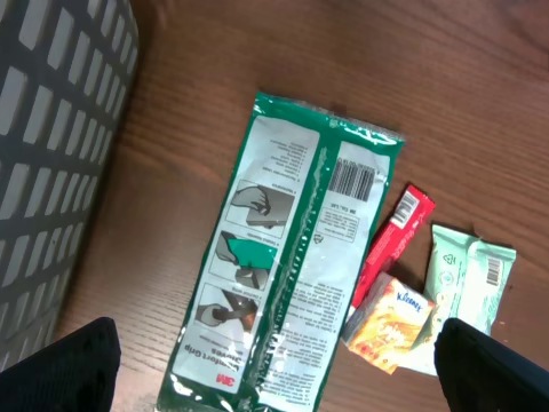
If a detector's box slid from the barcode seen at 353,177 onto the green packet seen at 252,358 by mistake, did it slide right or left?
left

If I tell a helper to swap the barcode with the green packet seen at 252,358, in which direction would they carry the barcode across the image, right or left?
left

